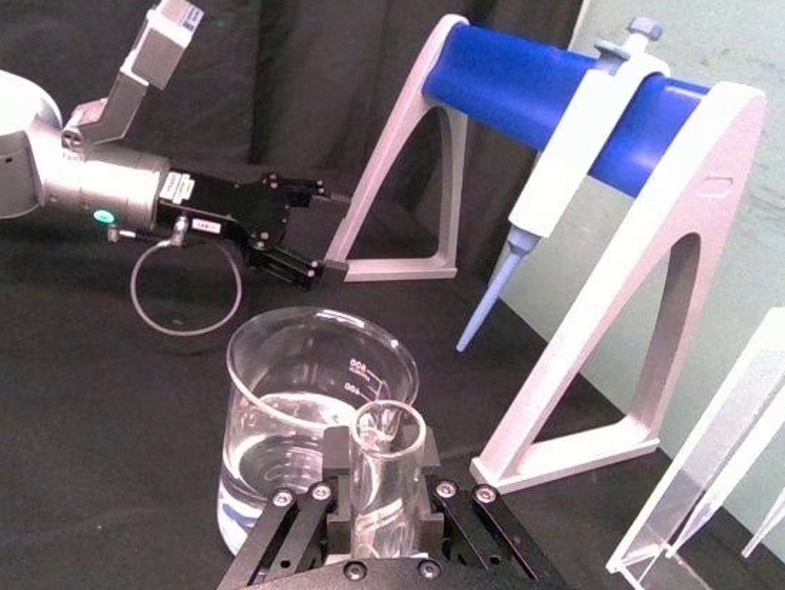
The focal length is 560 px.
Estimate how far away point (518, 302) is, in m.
1.039
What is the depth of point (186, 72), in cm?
79.8
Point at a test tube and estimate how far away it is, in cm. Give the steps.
Location: (388, 429)
Endpoints: (352, 478), (419, 480)
Apparent span = sqrt((419 - 352)^2 + (480 - 478)^2) = 67 px
Real span: about 1.6 cm
Depth = focal length * real span / apparent span = 560 * 1.6 / 67 = 13.4 cm
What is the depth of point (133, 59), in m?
0.331
